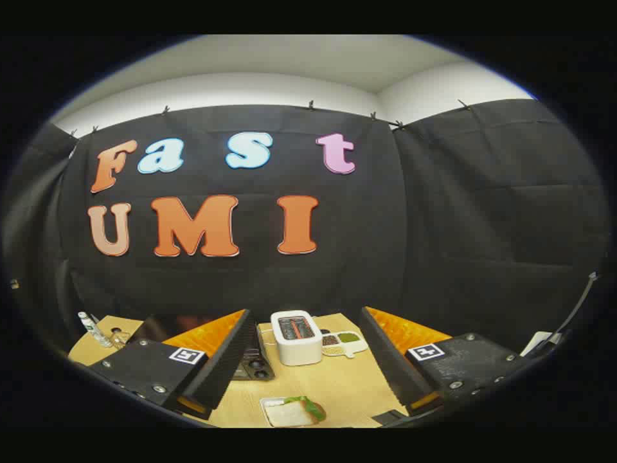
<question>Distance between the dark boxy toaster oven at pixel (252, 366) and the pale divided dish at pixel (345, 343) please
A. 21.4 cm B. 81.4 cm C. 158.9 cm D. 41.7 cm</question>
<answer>D.</answer>
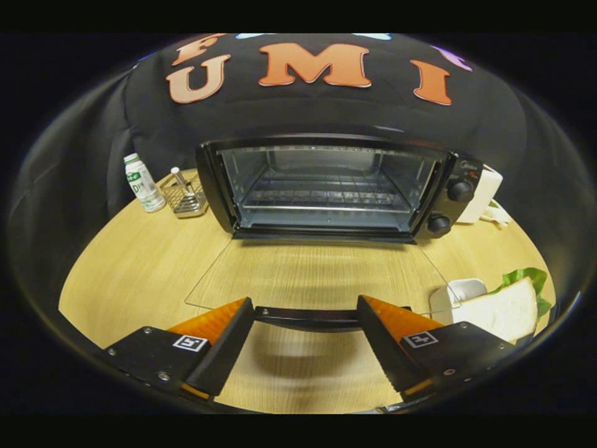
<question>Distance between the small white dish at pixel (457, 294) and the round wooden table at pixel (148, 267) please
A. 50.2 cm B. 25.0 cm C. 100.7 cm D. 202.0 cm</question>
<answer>A.</answer>
